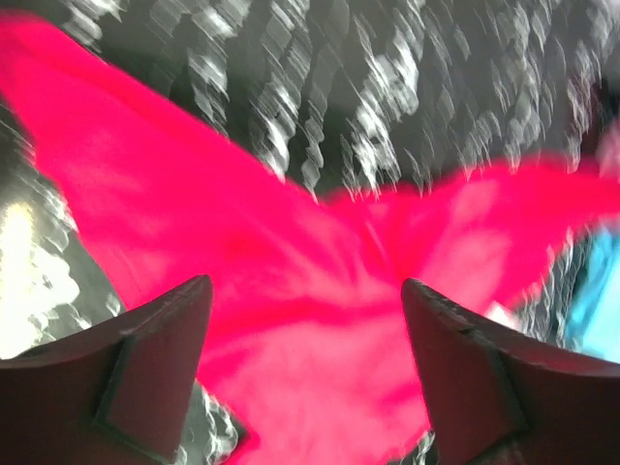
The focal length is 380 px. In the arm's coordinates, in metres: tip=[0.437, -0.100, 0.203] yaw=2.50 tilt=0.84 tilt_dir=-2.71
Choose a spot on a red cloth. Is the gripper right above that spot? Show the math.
Red cloth: pixel (308, 357)
Going straight down, the gripper lands at: (203, 228)
Gap right in the picture: about 0.104 m
Gap up in the picture: about -0.139 m
Picture right, in the arm's axes = (cos(yaw), sin(yaw)) = (cos(2.50), sin(2.50)) = (-0.801, 0.598)
Picture up, in the arm's axes = (-sin(yaw), cos(yaw)) = (-0.598, -0.801)
Move = gap right * picture right + gap up * picture up = 0.104 * (-0.801, 0.598) + (-0.139) * (-0.598, -0.801) = (0.000, 0.174) m
Goal = tip + move = (0.437, -0.100) + (0.000, 0.174) = (0.437, 0.074) m
Distance to move = sqrt(0.000^2 + 0.174^2) = 0.174 m
Lined up (within 0.02 m)? 0.174 >= 0.02, so no
